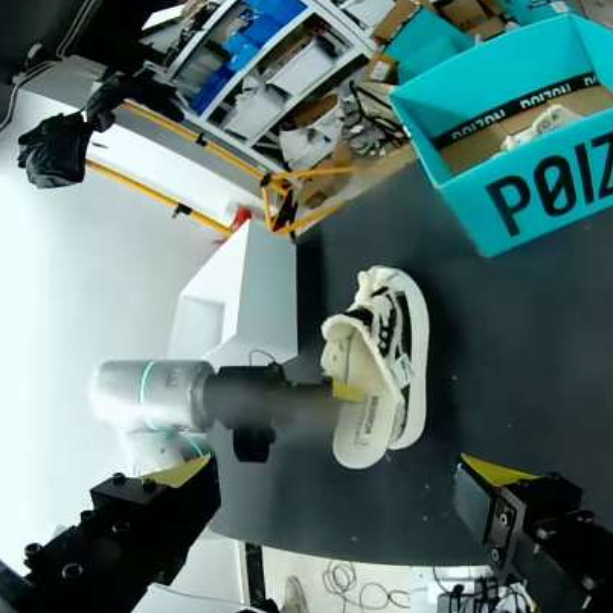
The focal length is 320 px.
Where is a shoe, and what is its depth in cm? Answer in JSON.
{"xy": [375, 349], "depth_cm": 36.6}
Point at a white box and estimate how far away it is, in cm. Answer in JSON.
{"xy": [253, 113], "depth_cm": 166.7}
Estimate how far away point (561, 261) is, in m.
0.323
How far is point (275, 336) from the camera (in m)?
0.591
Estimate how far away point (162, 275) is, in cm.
174.8
